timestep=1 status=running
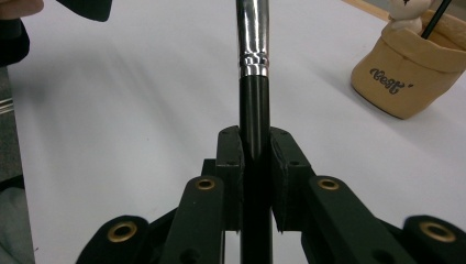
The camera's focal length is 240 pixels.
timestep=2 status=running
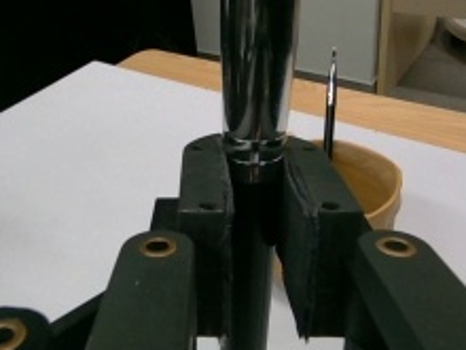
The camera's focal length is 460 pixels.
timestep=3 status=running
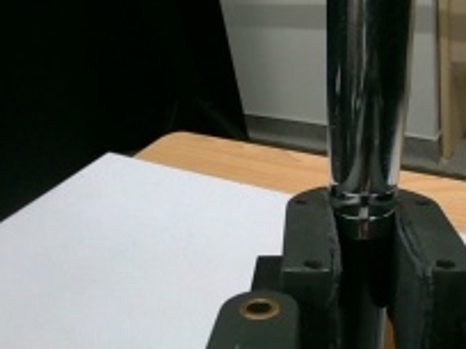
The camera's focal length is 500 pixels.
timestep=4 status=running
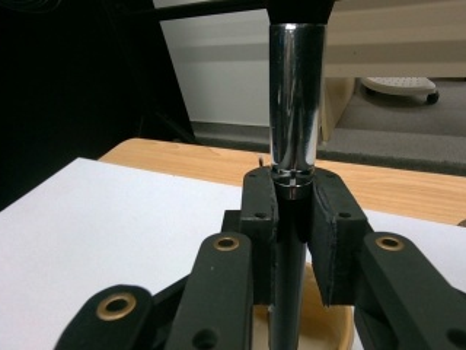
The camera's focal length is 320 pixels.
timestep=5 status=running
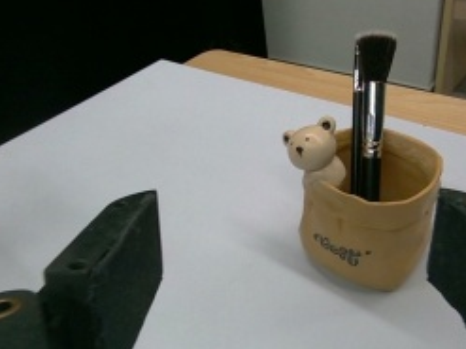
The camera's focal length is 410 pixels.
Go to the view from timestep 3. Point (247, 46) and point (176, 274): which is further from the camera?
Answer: Point (247, 46) is more distant.
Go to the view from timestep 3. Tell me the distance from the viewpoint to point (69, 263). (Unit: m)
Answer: About 0.450 meters.
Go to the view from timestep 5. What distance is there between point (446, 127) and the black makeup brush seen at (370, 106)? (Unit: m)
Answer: Best guess: 0.206 meters.
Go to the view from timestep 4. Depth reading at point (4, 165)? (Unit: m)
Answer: 1.048 meters, roughly.
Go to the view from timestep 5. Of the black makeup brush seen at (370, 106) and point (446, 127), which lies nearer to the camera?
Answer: The nearer one is the black makeup brush seen at (370, 106).
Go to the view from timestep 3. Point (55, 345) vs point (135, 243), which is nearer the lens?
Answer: Point (55, 345) is the nearer one.
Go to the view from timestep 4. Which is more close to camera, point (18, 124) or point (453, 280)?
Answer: Point (453, 280).
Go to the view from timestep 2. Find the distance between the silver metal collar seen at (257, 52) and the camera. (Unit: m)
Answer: Looks like 0.069 meters.
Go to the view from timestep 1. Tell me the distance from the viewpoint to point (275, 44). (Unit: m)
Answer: I'd estimate 0.319 meters.
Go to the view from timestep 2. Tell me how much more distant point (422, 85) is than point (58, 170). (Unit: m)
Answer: About 1.244 meters.
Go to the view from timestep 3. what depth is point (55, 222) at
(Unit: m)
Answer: It's 0.515 meters away.
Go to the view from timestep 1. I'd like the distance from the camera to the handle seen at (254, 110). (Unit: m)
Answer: I'd estimate 0.082 meters.
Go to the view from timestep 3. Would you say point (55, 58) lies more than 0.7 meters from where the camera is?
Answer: yes
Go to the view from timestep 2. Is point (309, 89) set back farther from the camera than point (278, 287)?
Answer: yes
